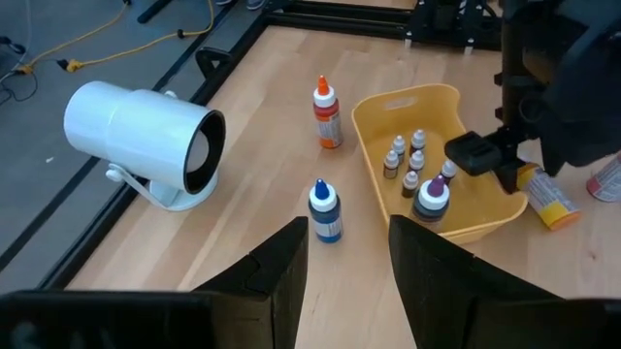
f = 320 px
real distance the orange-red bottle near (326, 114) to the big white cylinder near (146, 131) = 217 mm
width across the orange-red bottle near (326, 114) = 34 mm
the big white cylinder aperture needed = 112 mm
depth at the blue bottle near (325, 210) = 326 mm
